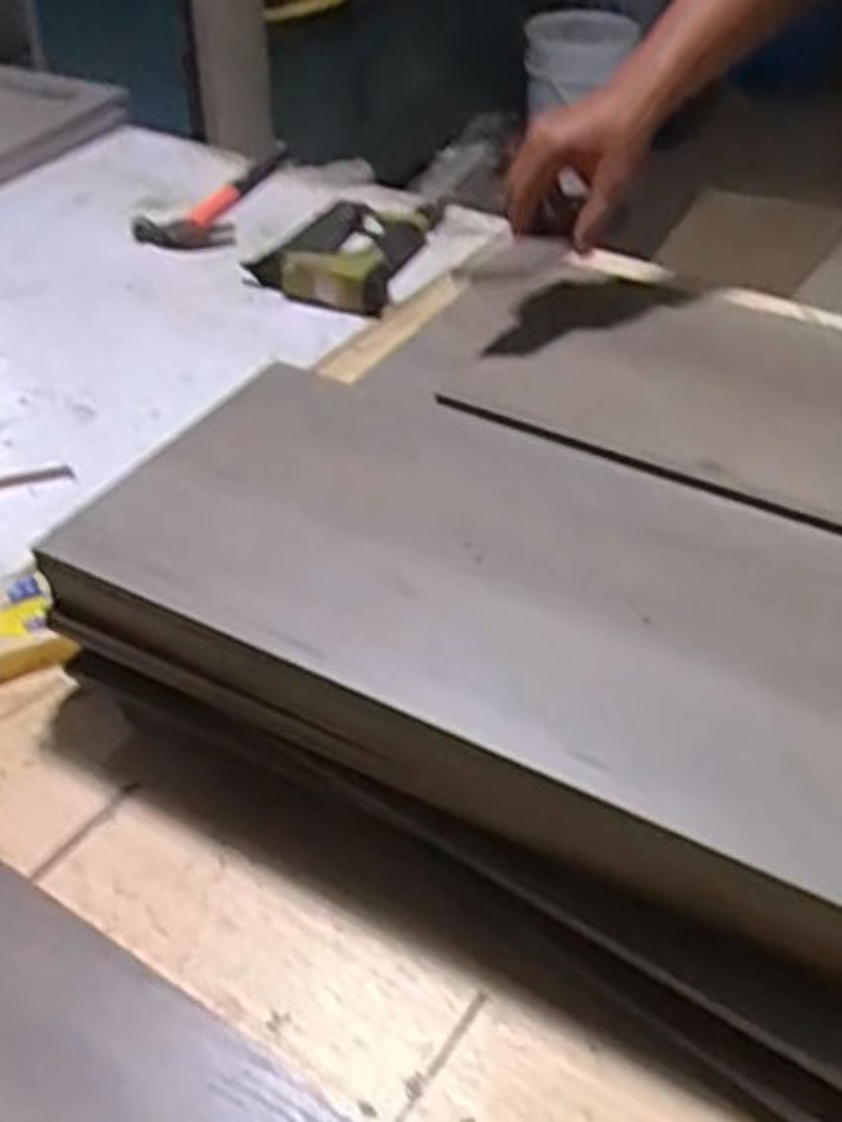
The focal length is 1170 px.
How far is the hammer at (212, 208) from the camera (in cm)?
128.0
